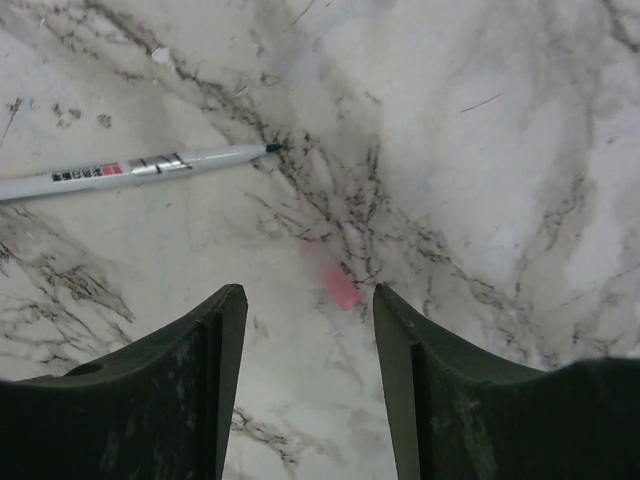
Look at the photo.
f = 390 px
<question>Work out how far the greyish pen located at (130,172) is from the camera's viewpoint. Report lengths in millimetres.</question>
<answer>167 mm</answer>
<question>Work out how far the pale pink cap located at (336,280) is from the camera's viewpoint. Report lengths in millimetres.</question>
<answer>204 mm</answer>
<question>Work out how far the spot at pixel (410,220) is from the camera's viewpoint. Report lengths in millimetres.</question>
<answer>193 mm</answer>
